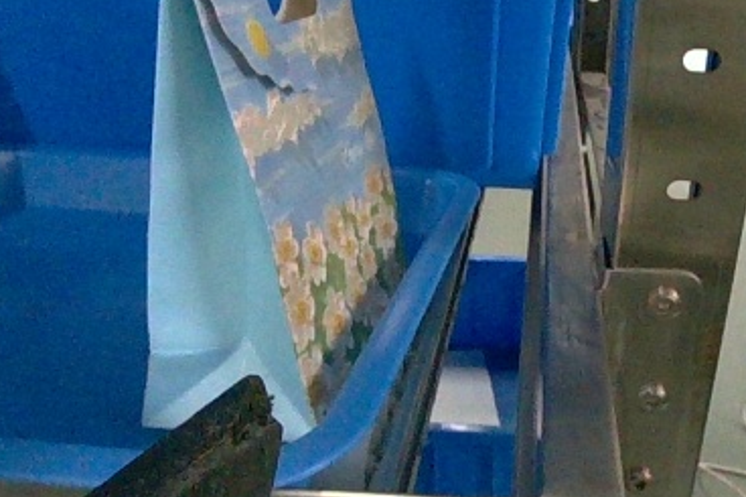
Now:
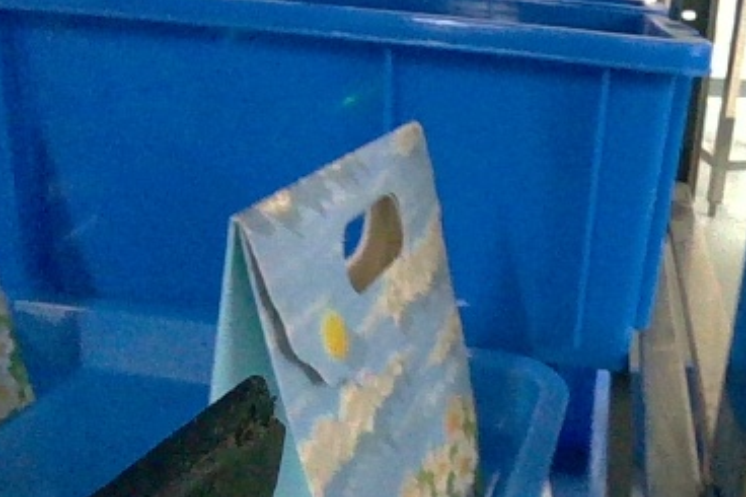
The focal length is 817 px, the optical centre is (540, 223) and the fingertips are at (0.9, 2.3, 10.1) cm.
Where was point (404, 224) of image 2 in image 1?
out of view
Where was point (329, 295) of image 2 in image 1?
[251, 6]
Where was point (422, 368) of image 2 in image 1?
[341, 124]
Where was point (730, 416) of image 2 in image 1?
[610, 163]
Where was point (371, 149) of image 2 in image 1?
out of view
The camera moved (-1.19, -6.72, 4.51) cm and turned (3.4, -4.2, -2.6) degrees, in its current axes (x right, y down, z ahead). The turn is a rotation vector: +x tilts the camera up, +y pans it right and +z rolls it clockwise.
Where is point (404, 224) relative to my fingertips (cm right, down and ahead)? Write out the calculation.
Same point in image 1: out of view, so can't triangulate
Estimated depth ≈ 24.8 cm
Right of the camera = (x - centre x) * depth / focal length = (404 - 540) * 24.8 / 817 = -4.1 cm
Down from the camera = (y - centre y) * depth / focal length = (224 - 223) * 24.8 / 817 = 0.0 cm
From the fingertips = (right, down, depth) - fingertips = (-4.1, 0.0, 24.8) - (0.9, 2.3, 10.1) = (-5.0, -2.3, 14.7) cm
If I closed now, would that point be between the fingertips? no
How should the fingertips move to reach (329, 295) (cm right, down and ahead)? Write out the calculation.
Same point in image 1: (251, 6)
Lens distortion: small
Corrected for the turn = (251, 6) rotated by (-3.4, 4.2, 2.6) degrees = (329, 50)
Shift in y = 50 - 295 = -245 px
Pixels from centre = 50 - 223 = -173 px
Depth = (focal length * move down - pixels from centre * move ahead) / shift = (817 * (-6.72) - (-173) * 4.51) / (-245) = (-5490.24 - (-780.23)) / (-245) = -4710.01 / (-245) = 19.2 cm
Right of the camera = (x - centre x) * depth / focal length = (329 - 540) * 19.2 / 817 = -5.0 cm
Down from the camera = (y - centre y) * depth / focal length = (295 - 223) * 19.2 / 817 = 1.7 cm
From the fingertips = (right, down, depth) - fingertips = (-5.0, 1.7, 19.2) - (0.9, 2.3, 10.1) = (-5.9, -0.6, 9.1) cm
If I closed now, would that point be between the fingertips? no
